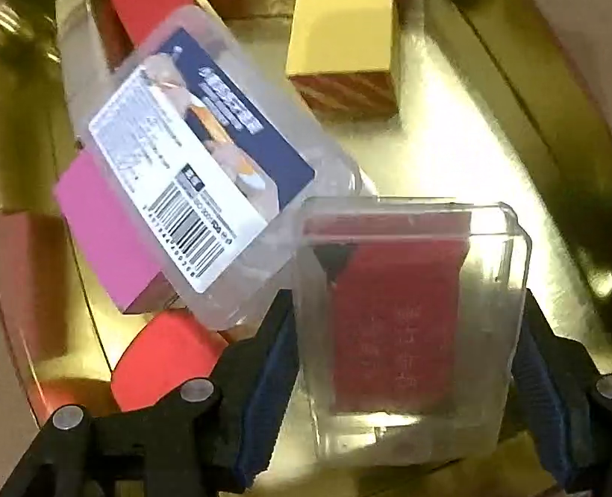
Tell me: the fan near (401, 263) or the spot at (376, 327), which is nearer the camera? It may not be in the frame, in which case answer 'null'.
null

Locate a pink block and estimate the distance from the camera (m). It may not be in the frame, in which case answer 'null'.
(109, 228), 0.140 m

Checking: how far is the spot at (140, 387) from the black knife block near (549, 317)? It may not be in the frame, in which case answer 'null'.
null

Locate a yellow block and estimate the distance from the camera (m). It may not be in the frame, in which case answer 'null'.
(341, 42), 0.117 m

